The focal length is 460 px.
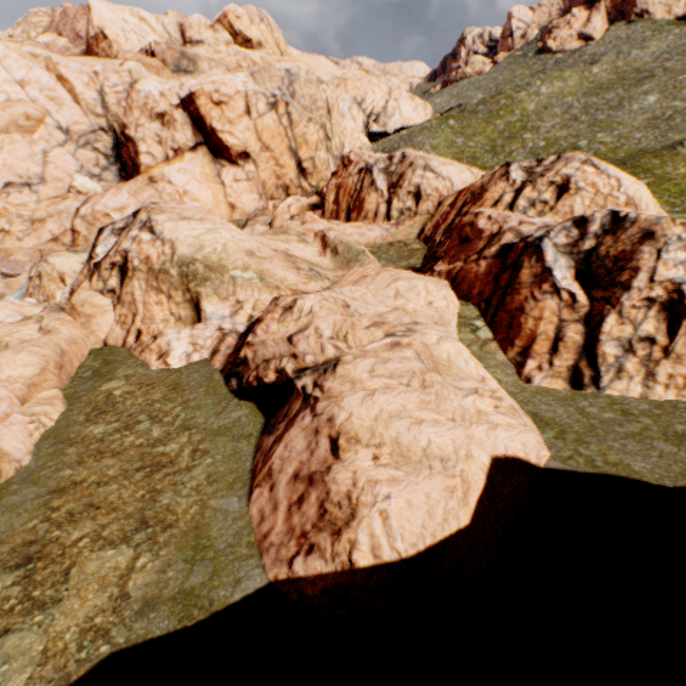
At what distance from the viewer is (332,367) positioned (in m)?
15.7

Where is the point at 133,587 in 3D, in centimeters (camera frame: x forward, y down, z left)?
(1100, 620, 527)

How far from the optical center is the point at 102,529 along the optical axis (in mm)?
13002

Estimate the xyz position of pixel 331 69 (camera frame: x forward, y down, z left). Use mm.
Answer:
(78978, -43739, 1802)

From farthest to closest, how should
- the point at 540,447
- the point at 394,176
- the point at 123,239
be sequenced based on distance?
the point at 394,176
the point at 123,239
the point at 540,447

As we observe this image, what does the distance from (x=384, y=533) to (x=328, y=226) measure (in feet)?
107

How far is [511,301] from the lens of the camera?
69.7 ft

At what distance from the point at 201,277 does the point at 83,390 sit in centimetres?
802

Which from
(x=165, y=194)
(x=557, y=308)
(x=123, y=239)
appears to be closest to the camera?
(x=557, y=308)

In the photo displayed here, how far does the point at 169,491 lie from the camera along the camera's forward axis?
565 inches

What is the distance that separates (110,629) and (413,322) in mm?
13817

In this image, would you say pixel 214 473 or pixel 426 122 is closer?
pixel 214 473

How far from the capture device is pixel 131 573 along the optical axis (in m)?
11.4

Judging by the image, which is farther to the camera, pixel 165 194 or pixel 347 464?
pixel 165 194

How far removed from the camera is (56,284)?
31601mm

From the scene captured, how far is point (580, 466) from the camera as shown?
14.0 meters

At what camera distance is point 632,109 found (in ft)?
228

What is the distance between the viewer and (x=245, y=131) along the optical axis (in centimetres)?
5827

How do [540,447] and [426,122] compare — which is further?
[426,122]

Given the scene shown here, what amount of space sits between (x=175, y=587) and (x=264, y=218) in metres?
45.5

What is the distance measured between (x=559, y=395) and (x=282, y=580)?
42.7 ft

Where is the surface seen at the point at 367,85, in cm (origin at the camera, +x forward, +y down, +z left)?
(7614, -3985, -386)

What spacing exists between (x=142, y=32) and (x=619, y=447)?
85.0 meters
